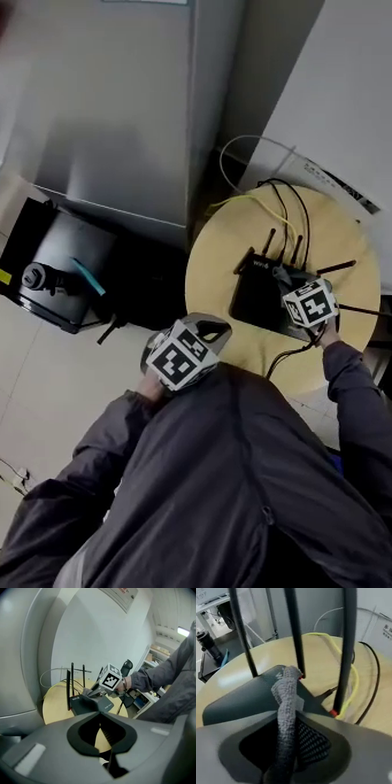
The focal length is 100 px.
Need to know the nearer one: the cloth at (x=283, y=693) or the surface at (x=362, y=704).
The cloth at (x=283, y=693).
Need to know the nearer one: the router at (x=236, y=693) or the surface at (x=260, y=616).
The router at (x=236, y=693).
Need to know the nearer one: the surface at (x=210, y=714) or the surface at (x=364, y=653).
The surface at (x=210, y=714).
